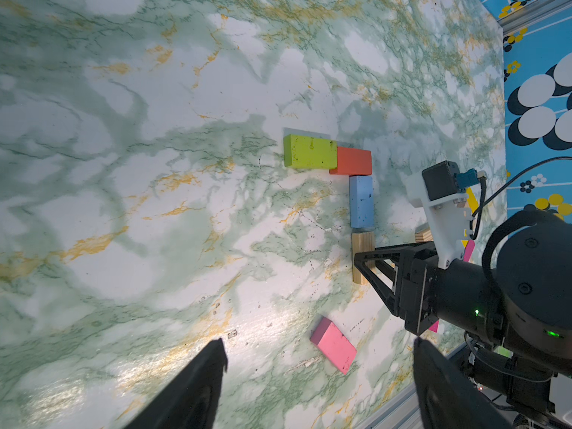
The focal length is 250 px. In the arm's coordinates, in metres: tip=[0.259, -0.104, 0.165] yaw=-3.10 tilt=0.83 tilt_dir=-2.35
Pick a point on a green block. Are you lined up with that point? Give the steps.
Green block: at (308, 152)
Spot straight below the gripper: (202, 283)
Offset right in the image ≈ 0.098 m
Offset up in the image ≈ 0.117 m
Image right, in the arm's axes = (cos(yaw), sin(yaw)) = (cos(-3.10), sin(-3.10)) = (-0.999, -0.042)
Image up, in the arm's axes = (-sin(yaw), cos(yaw)) = (0.042, -0.999)
Move = offset right × image right + offset up × image up = 0.098 × (-0.999, -0.042) + 0.117 × (0.042, -0.999) = (-0.093, -0.121) m
New position = tip + move = (0.259, -0.104) + (-0.093, -0.121) = (0.166, -0.225) m
Length of the move = √((-0.093)² + (-0.121)²) = 0.153 m
Lined up (within 0.02 m)? 0.153 ≥ 0.02, so no
